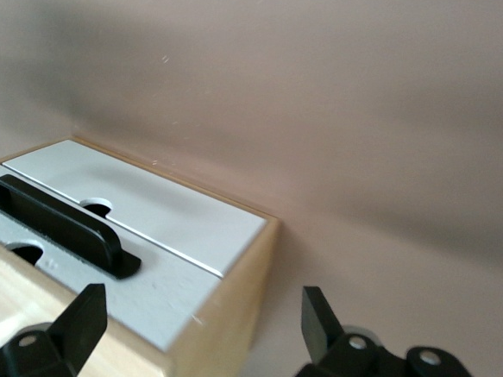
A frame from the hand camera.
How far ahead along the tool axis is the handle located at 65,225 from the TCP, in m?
The handle located at 65,225: 0.129m.
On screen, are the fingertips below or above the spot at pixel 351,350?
In the picture, the fingertips are above the spot at pixel 351,350.
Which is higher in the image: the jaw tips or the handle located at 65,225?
The handle located at 65,225 is higher in the image.
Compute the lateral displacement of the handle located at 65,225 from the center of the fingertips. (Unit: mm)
131mm to the left, more or less.
